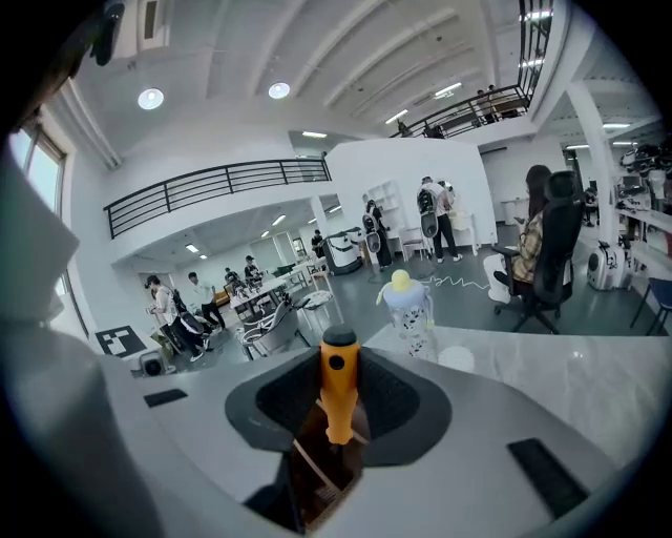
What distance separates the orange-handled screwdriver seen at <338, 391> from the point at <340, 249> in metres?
It's about 3.75 metres.
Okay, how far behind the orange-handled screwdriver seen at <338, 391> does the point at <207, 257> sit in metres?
Close to 4.04 metres.
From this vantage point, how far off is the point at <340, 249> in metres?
About 3.80 metres.
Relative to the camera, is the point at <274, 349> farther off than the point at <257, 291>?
No
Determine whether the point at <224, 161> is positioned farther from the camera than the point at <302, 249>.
No
